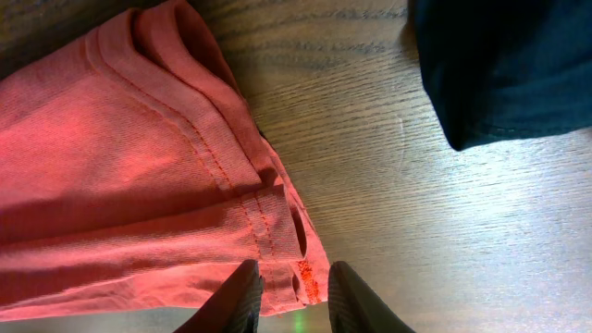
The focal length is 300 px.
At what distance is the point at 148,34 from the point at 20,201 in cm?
13.8

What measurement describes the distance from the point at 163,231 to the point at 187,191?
2.1cm

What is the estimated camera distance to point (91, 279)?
167 millimetres

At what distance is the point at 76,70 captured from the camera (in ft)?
0.31

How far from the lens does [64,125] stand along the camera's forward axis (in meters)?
0.11

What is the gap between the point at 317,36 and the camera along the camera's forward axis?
95mm

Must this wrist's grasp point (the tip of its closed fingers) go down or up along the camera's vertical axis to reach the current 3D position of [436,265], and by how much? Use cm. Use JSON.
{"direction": "down", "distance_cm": 2.7}

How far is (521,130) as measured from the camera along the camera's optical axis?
79mm

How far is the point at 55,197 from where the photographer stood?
149 millimetres

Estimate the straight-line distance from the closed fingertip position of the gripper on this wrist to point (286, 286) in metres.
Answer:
0.09

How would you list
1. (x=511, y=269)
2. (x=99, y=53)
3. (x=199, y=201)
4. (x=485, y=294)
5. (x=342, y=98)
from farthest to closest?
(x=485, y=294) > (x=511, y=269) > (x=199, y=201) > (x=342, y=98) > (x=99, y=53)

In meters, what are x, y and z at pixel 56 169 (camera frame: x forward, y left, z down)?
(0.135, 0.107, 0.002)

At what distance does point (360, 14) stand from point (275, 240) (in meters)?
0.09

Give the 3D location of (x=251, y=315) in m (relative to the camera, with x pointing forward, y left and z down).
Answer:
(0.083, 0.012, 0.042)

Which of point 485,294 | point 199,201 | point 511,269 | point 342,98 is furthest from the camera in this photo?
point 485,294

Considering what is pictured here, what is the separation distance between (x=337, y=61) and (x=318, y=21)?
0.01m

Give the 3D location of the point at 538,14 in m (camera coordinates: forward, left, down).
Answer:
(0.062, -0.051, -0.032)

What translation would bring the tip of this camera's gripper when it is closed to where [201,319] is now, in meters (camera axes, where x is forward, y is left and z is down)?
(-0.037, 0.018, -0.005)

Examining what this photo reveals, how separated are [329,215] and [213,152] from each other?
0.07 meters

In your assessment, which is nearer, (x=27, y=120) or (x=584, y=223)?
(x=27, y=120)

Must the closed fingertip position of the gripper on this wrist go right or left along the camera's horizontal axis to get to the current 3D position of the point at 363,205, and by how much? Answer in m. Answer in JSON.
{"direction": "right", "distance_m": 0.035}

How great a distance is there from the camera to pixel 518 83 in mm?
70

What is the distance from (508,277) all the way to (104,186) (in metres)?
0.24

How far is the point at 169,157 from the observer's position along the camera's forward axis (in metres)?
0.12

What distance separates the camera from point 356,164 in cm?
13.1

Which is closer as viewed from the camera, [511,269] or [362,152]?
[362,152]
